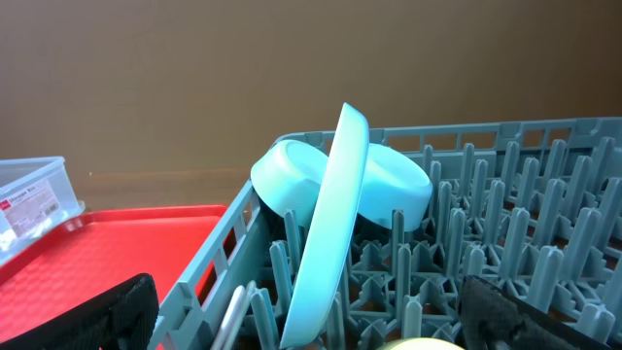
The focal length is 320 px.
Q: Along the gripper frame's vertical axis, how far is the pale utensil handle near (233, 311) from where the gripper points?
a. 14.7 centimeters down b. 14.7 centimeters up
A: a.
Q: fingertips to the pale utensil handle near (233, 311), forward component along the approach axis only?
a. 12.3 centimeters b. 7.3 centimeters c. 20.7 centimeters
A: a.
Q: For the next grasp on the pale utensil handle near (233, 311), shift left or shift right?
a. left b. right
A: a.
